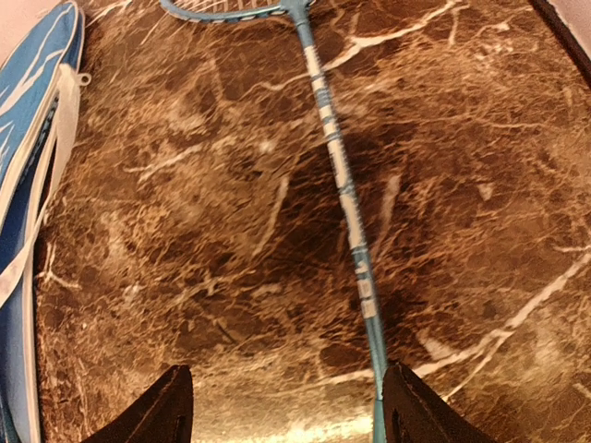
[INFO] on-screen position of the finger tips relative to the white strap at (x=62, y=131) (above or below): below
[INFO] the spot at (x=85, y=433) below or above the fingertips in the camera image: below
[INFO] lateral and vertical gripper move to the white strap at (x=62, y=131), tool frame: left 165 millimeters / up 67 millimeters
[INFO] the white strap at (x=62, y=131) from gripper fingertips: 221 millimeters
